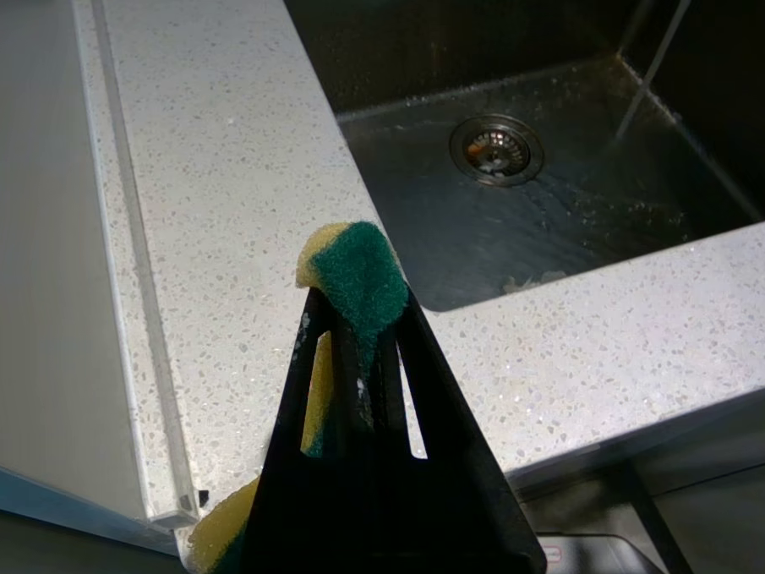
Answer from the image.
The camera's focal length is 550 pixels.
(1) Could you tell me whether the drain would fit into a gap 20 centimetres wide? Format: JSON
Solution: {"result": true}
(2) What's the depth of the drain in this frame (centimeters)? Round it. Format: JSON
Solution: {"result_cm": 71}
